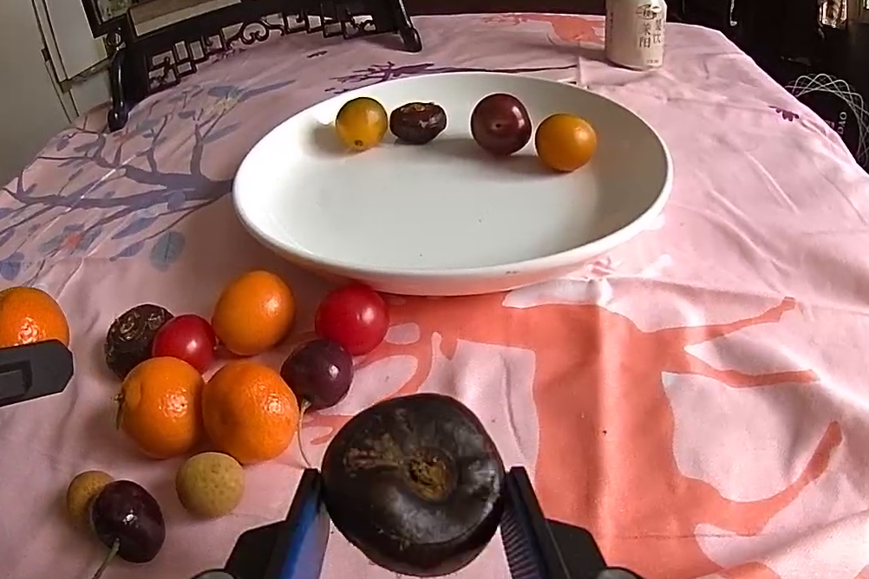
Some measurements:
If a portrait-mode effect kept the foreground crisp and blurred the background, which of the dark brown fruit located at 414,472 or the dark plum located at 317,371 would end up blurrier? the dark plum
If this scene were split into depth-ordered layers for compositing, would the layer for the dark plum sit above the layer for the dark brown fruit located at 414,472? no
Which side, right or left, should the arm veer to avoid clipping the mandarin located at 250,406? right
Where would the mandarin located at 250,406 land, top or bottom, once the image is given a quarter-turn clockwise? top
